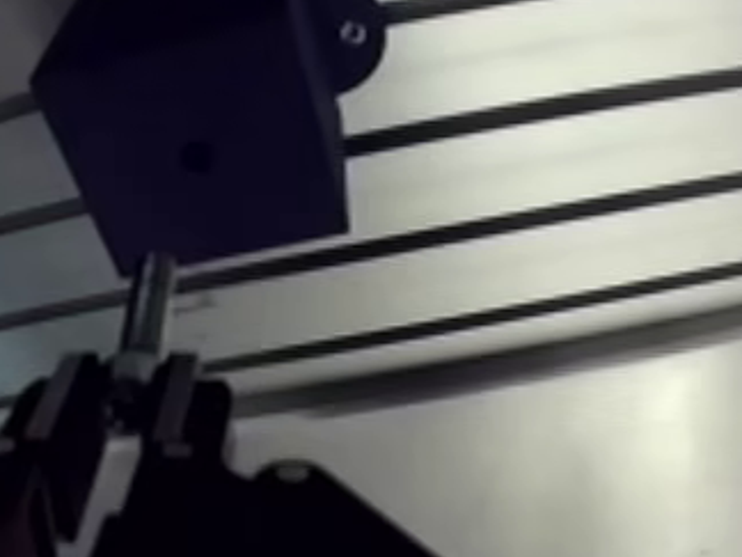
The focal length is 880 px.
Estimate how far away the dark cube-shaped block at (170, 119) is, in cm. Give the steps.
True size ~ 7.7 cm
Edge pixels: (62, 149), (323, 79)
Size in the image = sqrt((323 - 62)**2 + (149 - 79)**2) = 270 px
Distance = focal length * true size / size in the image = 880 * 7.7 / 270 = 25.1 cm
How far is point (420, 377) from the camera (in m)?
0.405
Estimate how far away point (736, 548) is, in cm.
49.6
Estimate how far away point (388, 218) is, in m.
0.346
